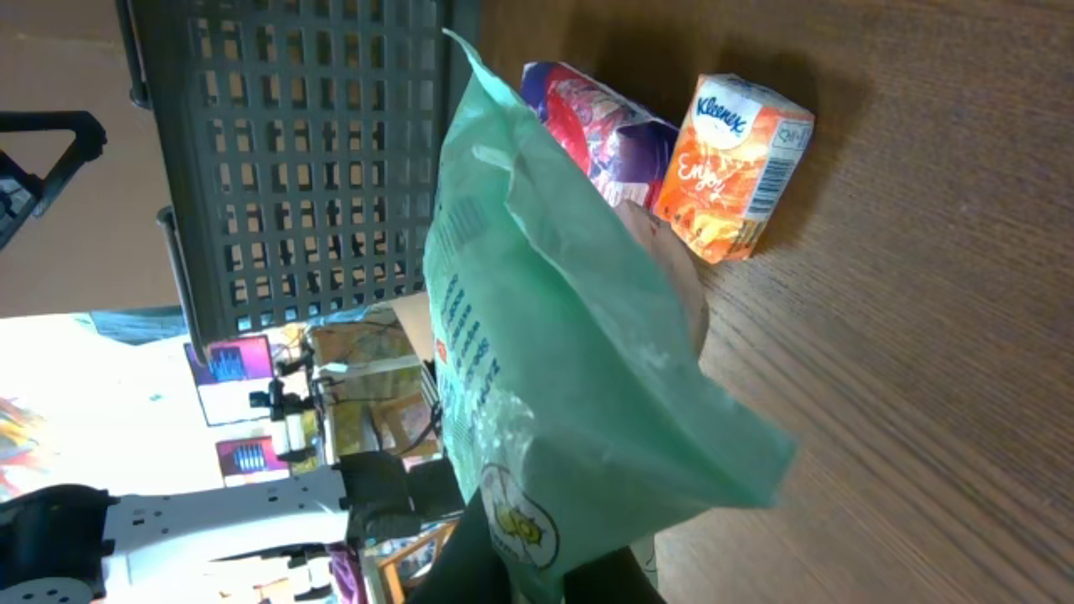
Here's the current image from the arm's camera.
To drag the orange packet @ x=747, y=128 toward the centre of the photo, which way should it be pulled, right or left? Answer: left
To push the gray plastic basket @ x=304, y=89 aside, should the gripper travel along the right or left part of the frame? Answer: left
